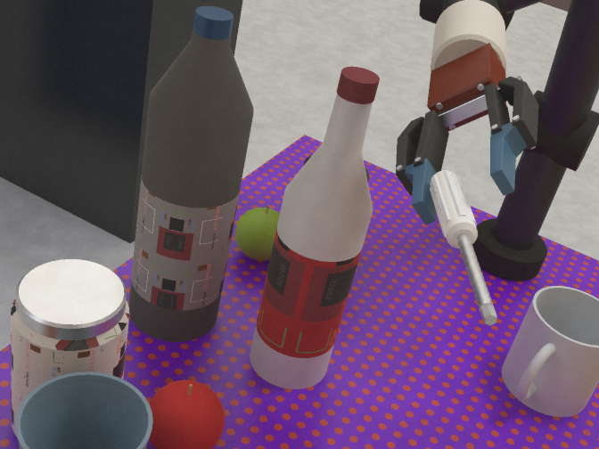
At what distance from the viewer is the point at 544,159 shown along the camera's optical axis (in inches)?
35.30

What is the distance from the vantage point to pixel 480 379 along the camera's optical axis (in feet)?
2.669

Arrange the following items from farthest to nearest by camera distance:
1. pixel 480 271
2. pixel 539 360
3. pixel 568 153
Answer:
pixel 568 153
pixel 539 360
pixel 480 271

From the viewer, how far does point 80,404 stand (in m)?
0.589

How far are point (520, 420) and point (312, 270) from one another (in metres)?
0.270

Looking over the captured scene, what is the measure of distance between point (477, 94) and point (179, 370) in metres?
0.364

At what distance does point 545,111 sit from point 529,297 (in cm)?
22.3

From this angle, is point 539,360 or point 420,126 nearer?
point 420,126

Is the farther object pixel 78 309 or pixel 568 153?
pixel 568 153

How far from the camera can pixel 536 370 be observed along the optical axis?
28.96 inches

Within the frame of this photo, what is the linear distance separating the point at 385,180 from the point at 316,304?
0.450 meters

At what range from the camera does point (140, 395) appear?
0.572m

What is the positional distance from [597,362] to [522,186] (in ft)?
0.800

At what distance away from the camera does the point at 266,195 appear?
1.022 metres

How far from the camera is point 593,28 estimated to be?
0.742 meters

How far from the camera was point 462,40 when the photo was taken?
25.01 inches

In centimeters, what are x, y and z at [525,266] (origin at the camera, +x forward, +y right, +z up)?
(95.4, 26.6, -5.0)

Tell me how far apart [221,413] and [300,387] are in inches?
4.71

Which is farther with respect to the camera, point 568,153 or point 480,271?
point 568,153

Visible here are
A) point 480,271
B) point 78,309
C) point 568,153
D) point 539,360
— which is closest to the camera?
point 480,271

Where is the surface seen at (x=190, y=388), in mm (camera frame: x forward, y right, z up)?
(638, -86, -129)

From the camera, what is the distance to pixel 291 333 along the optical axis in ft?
2.344

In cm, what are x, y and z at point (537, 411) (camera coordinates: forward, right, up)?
(79.0, 23.3, -18.2)
